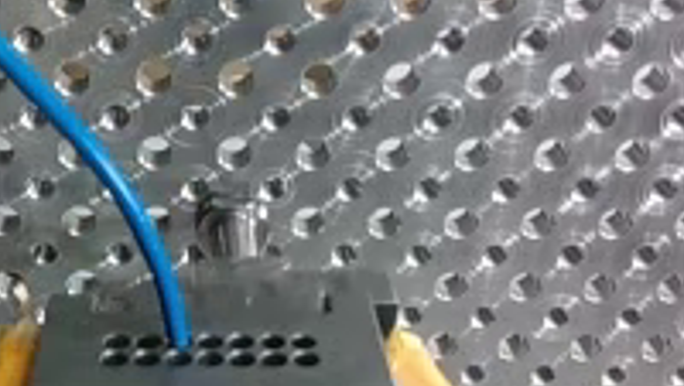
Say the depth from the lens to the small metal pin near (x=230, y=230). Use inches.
10.4 in

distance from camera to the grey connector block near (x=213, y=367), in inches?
4.5 in

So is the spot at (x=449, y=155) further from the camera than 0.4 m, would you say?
no

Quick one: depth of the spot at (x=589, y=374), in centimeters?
30.8 cm

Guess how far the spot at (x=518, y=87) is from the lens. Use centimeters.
26.1 cm

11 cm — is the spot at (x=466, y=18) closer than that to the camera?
no

